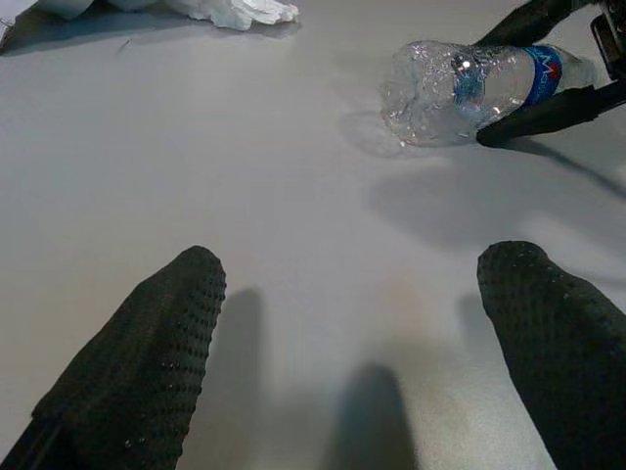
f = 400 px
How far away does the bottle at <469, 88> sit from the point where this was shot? 20.1 cm
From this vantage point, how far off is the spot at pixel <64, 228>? 13.8 cm
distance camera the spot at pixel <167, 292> 7.4 cm
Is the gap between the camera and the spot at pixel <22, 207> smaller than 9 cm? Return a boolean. False
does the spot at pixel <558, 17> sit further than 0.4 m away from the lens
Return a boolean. False
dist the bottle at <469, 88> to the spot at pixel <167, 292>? 18.5 cm
